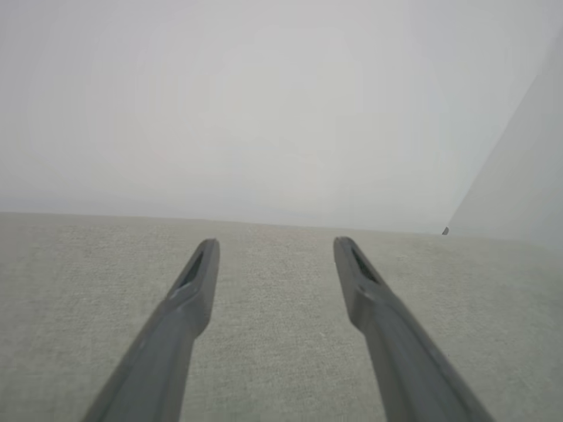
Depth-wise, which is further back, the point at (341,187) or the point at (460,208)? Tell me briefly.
The point at (460,208), it's more distant.
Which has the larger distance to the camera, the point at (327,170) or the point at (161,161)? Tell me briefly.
That's the point at (327,170).
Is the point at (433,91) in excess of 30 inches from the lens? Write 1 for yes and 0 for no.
0
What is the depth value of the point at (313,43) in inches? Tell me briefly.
Roughly 15.3 inches.
